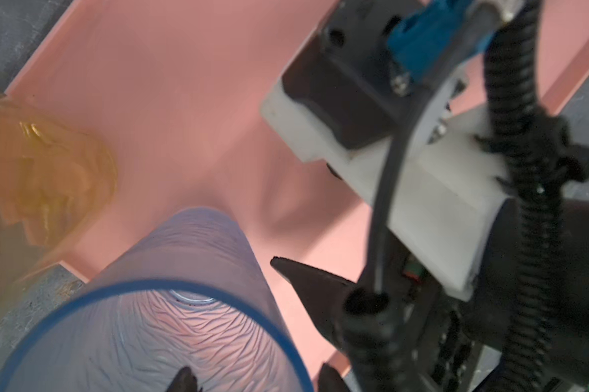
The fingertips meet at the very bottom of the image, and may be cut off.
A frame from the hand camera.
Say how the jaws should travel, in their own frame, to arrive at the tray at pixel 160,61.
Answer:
5.8 cm to the left, 6.2 cm up, 15.6 cm forward.
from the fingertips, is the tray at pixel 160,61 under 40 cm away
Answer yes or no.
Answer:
Yes.
